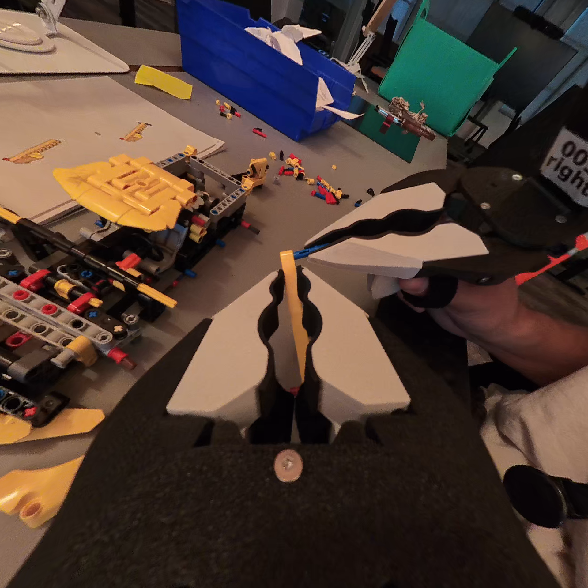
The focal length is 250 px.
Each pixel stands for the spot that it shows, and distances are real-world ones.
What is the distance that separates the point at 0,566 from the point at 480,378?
1.747 ft

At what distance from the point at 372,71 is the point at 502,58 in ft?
11.960

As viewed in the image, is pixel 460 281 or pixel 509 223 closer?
pixel 509 223

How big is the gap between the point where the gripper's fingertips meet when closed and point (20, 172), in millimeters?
242

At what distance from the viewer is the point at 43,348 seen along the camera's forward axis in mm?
123

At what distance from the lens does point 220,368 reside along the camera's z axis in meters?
0.075

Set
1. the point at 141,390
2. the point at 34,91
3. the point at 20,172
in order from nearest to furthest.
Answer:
the point at 141,390 < the point at 20,172 < the point at 34,91

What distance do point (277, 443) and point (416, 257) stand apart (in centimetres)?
14.1

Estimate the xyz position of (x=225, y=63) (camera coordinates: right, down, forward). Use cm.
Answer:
(-11.9, -39.9, 42.7)

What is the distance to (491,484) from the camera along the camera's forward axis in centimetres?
5.1

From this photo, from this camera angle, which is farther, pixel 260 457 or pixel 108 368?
pixel 108 368

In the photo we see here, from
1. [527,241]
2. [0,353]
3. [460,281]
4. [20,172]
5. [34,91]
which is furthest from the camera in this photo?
[34,91]

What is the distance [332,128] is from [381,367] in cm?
66.3

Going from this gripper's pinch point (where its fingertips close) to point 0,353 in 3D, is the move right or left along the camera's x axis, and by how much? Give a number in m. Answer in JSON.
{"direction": "left", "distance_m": 0.136}

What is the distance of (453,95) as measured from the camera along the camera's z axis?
1016 millimetres

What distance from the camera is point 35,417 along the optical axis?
110 millimetres

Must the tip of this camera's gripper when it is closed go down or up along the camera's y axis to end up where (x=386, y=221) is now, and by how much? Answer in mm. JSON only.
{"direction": "up", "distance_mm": 32}

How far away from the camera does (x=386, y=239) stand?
0.472 ft

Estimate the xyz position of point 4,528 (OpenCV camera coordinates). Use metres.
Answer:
(-0.121, 0.098, 0.103)

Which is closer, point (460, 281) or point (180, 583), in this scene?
point (180, 583)

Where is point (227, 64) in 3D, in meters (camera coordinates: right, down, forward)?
(-0.116, -0.398, 0.427)

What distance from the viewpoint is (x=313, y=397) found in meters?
0.078

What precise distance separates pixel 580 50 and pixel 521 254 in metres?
6.955

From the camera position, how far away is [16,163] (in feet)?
0.669

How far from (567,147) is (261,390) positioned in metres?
0.208

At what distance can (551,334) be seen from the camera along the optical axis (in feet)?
0.718

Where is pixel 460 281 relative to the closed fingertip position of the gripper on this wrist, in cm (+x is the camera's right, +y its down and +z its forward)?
(11.5, 0.6, 1.8)
